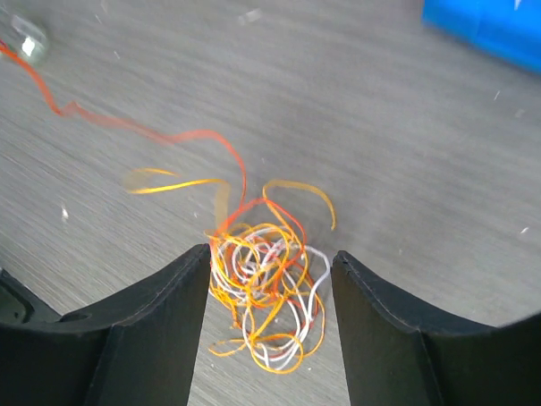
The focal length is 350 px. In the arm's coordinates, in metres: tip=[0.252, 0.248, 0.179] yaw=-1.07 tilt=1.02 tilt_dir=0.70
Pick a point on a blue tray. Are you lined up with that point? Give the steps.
Blue tray: at (519, 30)
Going straight down, the gripper lands at: (330, 256)
Offset right in the picture ≈ 0.137 m
Offset up in the picture ≈ 0.148 m
Picture right, in the arm's axes = (cos(yaw), sin(yaw)) = (cos(-1.07), sin(-1.07)) = (0.480, -0.877)
Picture up, in the arm's axes = (-sin(yaw), cos(yaw)) = (0.877, 0.480)
Move = offset right × picture right + offset up × picture up = 0.137 × (0.480, -0.877) + 0.148 × (0.877, 0.480) = (0.196, -0.049) m
New position = tip + move = (0.252, 0.248) + (0.196, -0.049) = (0.448, 0.199) m
Distance to move = √(0.196² + (-0.049)²) = 0.202 m
Lined up (within 0.02 m)? 0.202 ≥ 0.02, so no
